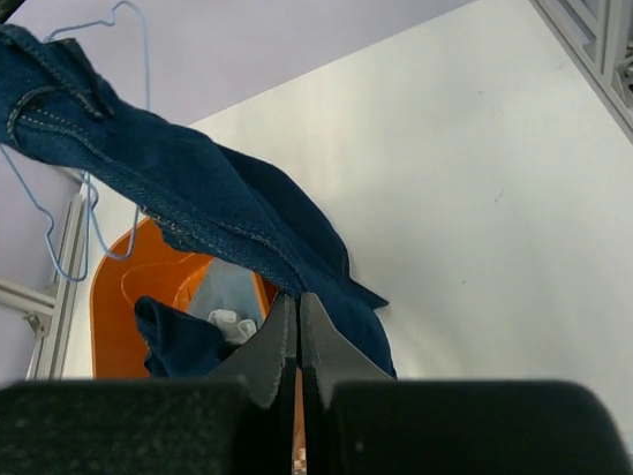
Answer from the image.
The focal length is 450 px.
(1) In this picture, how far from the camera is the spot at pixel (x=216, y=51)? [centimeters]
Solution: 85.7 centimeters from the camera.
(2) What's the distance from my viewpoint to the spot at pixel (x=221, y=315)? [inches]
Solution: Maybe 22.1 inches.
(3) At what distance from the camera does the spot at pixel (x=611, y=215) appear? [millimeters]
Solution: 530 millimeters, roughly.
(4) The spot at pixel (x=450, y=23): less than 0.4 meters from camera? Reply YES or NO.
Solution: NO.
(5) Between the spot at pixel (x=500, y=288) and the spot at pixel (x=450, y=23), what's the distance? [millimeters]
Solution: Roughly 498 millimeters.
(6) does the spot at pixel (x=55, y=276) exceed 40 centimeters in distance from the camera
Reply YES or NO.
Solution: YES.
